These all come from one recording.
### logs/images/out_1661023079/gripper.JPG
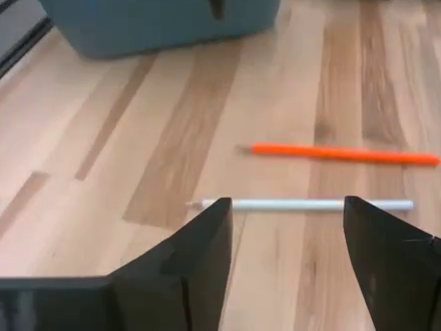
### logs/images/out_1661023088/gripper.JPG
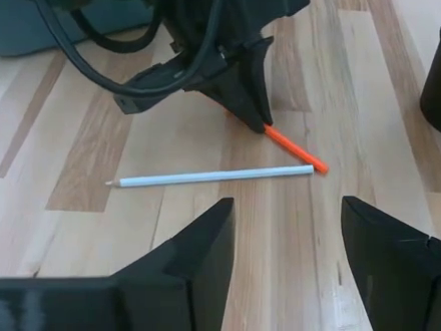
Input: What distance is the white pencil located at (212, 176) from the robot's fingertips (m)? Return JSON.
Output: {"result_m": 0.17}
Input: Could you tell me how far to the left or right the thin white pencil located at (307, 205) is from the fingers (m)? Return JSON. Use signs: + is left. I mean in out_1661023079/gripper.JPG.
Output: {"left_m": -0.03}
